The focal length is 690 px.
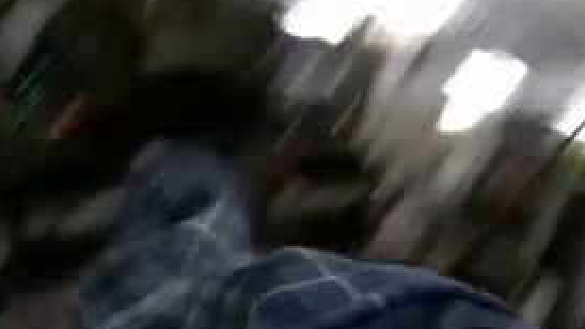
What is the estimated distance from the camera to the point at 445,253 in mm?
4710

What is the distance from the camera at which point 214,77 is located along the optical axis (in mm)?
390

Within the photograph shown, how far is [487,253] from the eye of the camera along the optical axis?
4607 millimetres

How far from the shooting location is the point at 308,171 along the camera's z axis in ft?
1.308

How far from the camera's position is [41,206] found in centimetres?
34.3

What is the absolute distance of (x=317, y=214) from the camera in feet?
1.274

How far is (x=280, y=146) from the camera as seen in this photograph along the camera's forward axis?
391 millimetres
